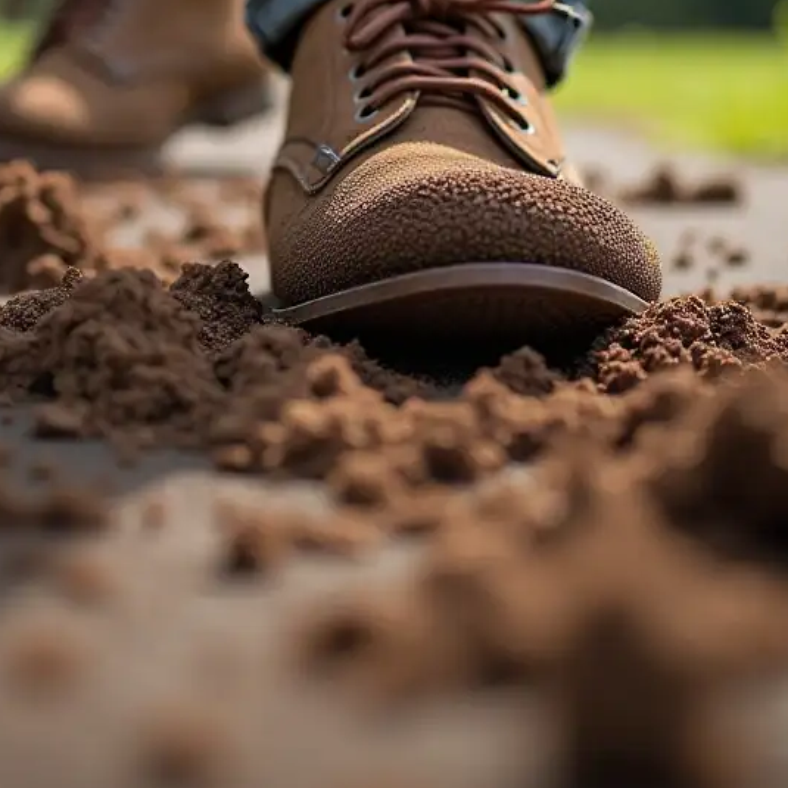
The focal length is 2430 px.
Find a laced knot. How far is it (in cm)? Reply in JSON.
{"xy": [439, 43], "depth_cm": 73.7}
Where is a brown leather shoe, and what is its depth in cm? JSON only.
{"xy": [441, 177], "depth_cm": 67.0}
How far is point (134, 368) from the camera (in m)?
0.607
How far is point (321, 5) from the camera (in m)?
0.780
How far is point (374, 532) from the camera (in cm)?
52.4
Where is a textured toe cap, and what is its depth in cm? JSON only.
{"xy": [451, 224], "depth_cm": 65.6}
